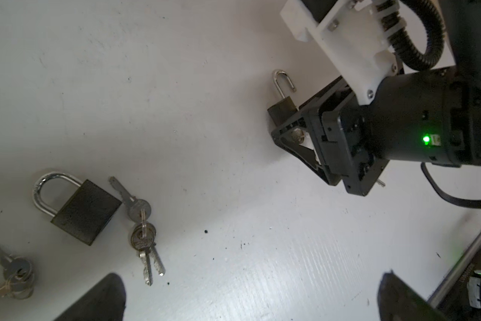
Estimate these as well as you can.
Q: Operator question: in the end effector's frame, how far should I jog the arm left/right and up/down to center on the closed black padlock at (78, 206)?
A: left 11.4cm, then down 2.2cm
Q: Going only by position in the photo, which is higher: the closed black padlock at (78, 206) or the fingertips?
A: the closed black padlock at (78, 206)
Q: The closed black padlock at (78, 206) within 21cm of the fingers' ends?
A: yep
